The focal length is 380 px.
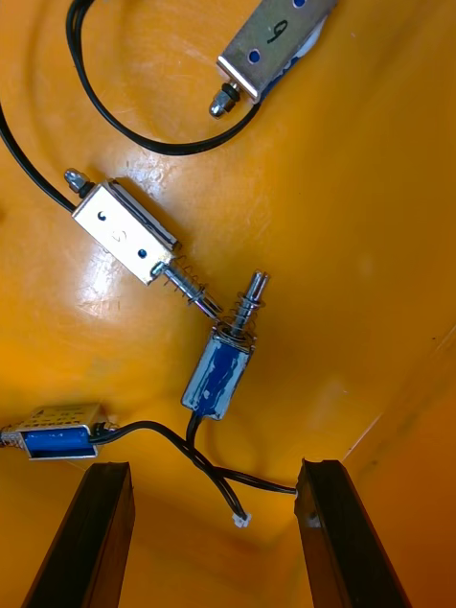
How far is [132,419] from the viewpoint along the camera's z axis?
14.9 cm

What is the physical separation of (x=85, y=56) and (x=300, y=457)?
0.508ft

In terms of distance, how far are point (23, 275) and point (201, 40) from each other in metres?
0.095

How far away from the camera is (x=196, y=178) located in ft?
0.375

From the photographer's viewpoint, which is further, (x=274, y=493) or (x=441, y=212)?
(x=274, y=493)

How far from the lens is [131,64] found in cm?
10.4

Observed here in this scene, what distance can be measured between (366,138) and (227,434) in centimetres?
11.4

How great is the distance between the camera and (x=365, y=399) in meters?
0.137

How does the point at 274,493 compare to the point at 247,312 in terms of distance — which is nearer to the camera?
the point at 247,312

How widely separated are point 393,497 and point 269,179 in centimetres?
10.5

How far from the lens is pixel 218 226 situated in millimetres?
119

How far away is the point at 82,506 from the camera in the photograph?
0.280 feet

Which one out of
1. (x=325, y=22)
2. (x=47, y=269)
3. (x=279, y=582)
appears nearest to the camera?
(x=325, y=22)

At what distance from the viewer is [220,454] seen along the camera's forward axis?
0.152m

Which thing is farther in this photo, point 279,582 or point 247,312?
point 279,582

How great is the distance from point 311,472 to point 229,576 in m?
0.093

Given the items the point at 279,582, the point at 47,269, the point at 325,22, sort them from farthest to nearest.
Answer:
1. the point at 279,582
2. the point at 47,269
3. the point at 325,22

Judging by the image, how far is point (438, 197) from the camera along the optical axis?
0.361ft

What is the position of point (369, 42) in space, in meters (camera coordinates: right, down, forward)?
(0.037, -0.069, 0.098)

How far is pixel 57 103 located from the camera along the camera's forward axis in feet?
0.358

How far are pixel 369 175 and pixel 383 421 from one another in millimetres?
85

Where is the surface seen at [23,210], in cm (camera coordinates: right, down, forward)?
(-6.8, -3.1, 12.2)

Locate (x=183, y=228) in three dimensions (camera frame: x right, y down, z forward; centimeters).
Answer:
(-1.4, -2.4, 12.0)
